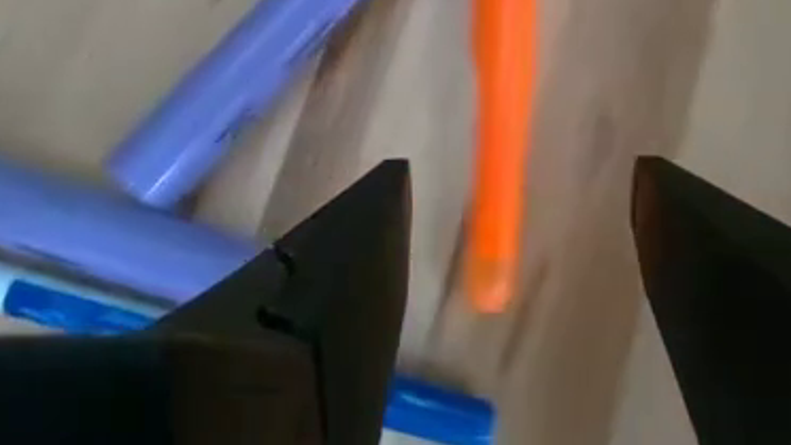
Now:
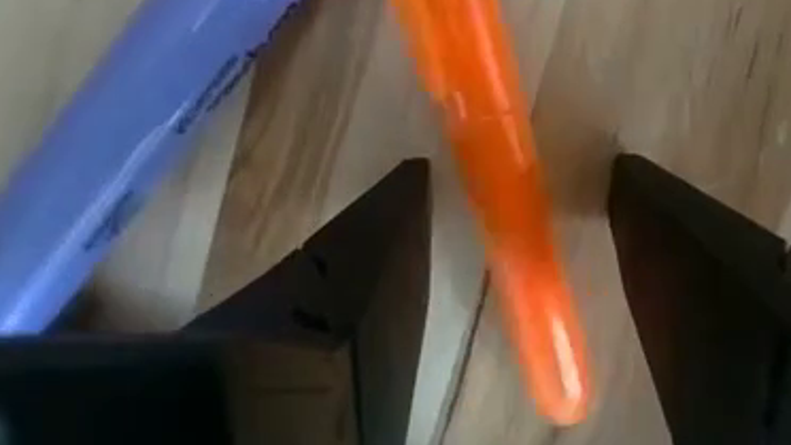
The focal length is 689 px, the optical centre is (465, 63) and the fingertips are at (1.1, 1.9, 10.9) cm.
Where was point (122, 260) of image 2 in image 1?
[227, 168]
